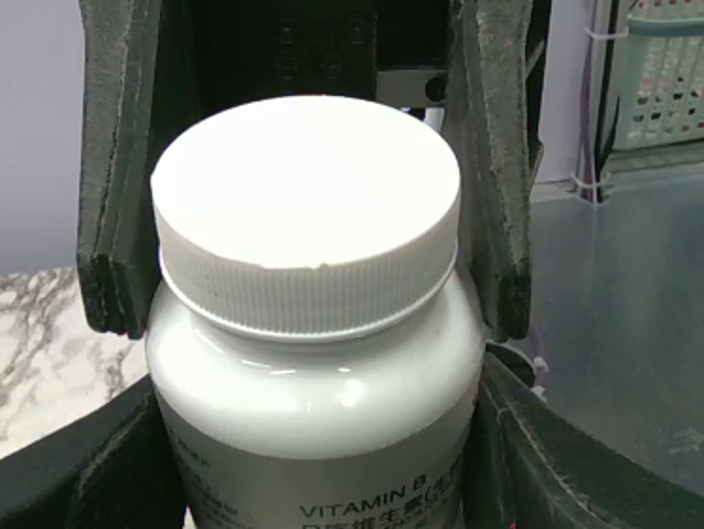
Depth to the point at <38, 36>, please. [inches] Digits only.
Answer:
27.7
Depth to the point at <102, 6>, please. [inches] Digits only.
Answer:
4.4
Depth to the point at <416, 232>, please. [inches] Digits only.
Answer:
3.3
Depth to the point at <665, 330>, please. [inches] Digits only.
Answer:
25.2
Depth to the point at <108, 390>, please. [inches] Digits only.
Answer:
25.2
